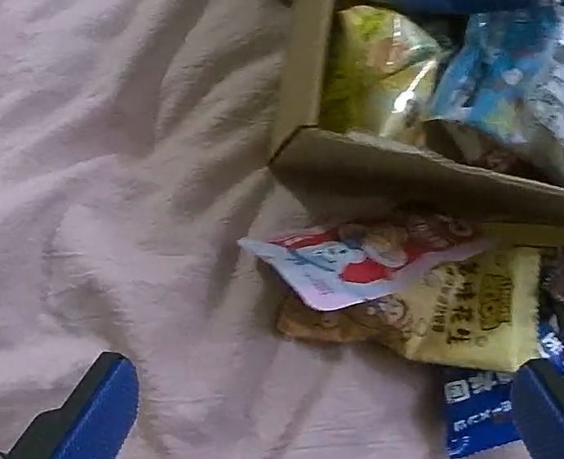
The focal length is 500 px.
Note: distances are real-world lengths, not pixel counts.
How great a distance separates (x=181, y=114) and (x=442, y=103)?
127 millimetres

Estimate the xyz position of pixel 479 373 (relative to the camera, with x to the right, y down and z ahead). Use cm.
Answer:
(8.2, 6.1, 19.4)

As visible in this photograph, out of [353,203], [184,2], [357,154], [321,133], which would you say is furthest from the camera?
[184,2]

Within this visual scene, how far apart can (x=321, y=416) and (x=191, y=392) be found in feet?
0.175

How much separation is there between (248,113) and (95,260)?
0.347 feet

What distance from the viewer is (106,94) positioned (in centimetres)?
23.3

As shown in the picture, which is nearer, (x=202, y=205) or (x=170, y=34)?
(x=202, y=205)

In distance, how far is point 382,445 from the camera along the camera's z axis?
7.72 inches

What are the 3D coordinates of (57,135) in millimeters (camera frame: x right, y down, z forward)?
(-106, -43, 218)

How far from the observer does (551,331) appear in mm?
190

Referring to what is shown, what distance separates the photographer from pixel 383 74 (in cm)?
19.8

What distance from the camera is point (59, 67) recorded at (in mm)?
234

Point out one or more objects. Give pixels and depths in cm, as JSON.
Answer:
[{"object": "pink-and-white pouch", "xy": [361, 260], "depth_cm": 19.4}, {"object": "wrinkled pink bedspread", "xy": [59, 158], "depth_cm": 21.3}, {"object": "pale yellow bag", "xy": [472, 314], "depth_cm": 19.9}, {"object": "dark blue packet", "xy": [484, 407], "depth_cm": 19.0}, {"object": "open brown cardboard box", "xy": [492, 183], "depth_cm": 16.9}]

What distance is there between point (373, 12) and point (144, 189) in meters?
0.124

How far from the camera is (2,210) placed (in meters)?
0.190

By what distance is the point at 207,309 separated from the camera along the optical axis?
20.1 centimetres

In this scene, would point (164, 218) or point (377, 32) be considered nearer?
point (377, 32)

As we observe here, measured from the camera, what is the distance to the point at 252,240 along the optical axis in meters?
0.206
